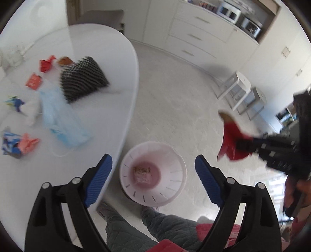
Depth reading at pixel (155, 46)?
A) 51.6 cm B) 162.8 cm C) 91.7 cm
B) 162.8 cm
From where this photo was taken, how far away is the wrapper located at (143, 173)?
A) 106.6 cm B) 57.5 cm C) 197.9 cm
B) 57.5 cm
Give me the range from the camera to pixel (181, 95).
A) 185.1 cm B) 130.4 cm C) 64.7 cm D) 91.8 cm
B) 130.4 cm
How long would a straight line from the bin located at (173, 186) to the wrapper located at (143, 173) be?
A) 5.0 cm B) 18.7 cm C) 2.6 cm D) 9.7 cm
B) 18.7 cm
Can you tell how far pixel (209, 42) is from the camera?
A) 119.4 cm B) 459.0 cm C) 60.9 cm D) 234.1 cm
A) 119.4 cm
From where this photo was taken, how far away is the bin located at (173, 186)?
A) 72.3 cm B) 44.5 cm
B) 44.5 cm
depth of pixel (73, 75)
A) 47.1 cm B) 23.1 cm
B) 23.1 cm
